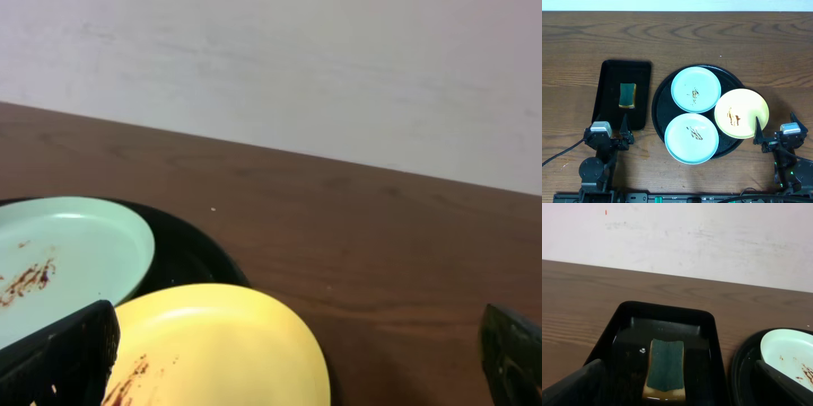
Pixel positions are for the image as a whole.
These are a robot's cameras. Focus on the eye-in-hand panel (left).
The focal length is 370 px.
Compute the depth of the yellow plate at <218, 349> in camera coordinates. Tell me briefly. Looks like 0.259 metres.
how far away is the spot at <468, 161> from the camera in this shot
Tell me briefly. The depth is 0.577 metres.
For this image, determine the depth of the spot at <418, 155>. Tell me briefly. It's roughly 0.583 metres from the lens.
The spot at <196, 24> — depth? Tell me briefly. The camera is 0.532 metres from the spot at <196, 24>.
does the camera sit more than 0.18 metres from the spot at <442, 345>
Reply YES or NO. YES
